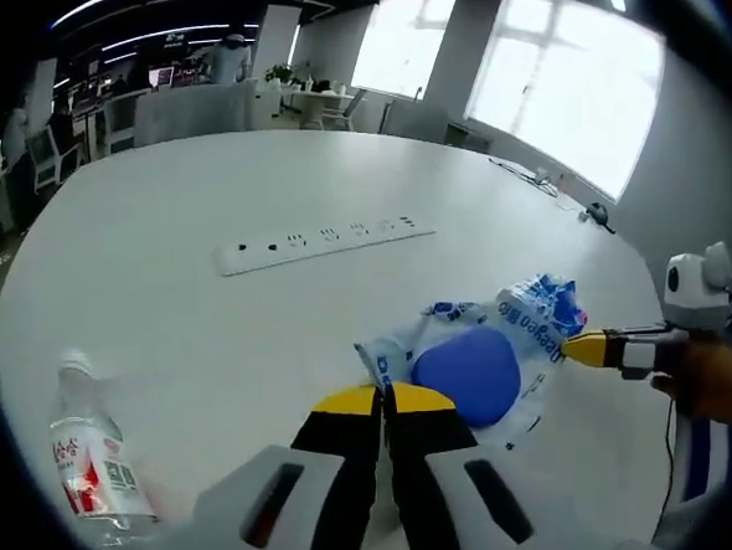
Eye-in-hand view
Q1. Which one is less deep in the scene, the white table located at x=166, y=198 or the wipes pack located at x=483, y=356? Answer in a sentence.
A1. The wipes pack is closer.

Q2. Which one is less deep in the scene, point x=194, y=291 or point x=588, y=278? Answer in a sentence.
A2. Point x=194, y=291 is closer.

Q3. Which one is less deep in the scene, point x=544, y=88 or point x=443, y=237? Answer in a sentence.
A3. Point x=443, y=237 is closer.

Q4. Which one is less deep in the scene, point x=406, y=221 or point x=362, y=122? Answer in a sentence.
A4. Point x=406, y=221 is closer.

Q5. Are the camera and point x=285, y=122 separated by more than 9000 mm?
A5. no

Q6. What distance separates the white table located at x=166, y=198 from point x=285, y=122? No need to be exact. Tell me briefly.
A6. Looks like 4736 mm.

